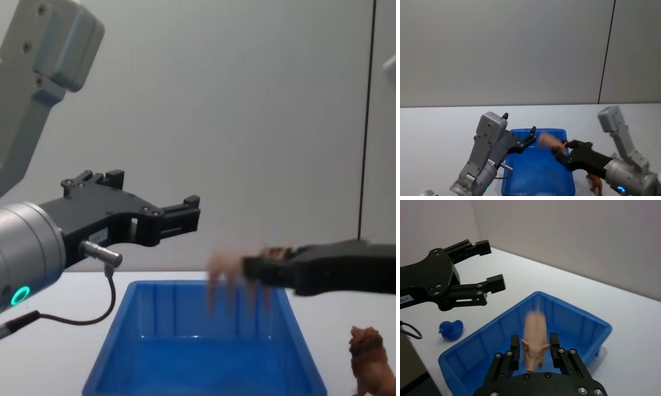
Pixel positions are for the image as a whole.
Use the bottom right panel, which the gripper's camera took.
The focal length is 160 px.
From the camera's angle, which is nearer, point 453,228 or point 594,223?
point 594,223

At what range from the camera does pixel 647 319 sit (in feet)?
1.222

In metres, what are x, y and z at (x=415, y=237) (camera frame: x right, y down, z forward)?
(-0.470, -0.249, 0.656)

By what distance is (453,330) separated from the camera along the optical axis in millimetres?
355

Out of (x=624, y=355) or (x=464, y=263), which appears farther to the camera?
(x=464, y=263)

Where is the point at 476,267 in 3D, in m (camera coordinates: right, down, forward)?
(-0.219, -0.123, 0.654)

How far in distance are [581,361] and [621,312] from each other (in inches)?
12.55

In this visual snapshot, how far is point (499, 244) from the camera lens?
30.67 inches

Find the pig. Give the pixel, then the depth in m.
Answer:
[534,336], 0.161 m

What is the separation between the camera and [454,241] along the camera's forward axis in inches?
30.46

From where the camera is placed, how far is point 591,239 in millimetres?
468

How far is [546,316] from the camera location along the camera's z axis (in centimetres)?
38.3

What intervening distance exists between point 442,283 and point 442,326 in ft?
0.693

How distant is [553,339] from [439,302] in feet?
0.403

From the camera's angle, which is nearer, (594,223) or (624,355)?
(624,355)

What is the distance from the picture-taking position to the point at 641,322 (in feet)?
1.206

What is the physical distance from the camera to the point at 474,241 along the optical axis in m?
0.849

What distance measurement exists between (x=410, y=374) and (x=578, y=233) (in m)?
1.123
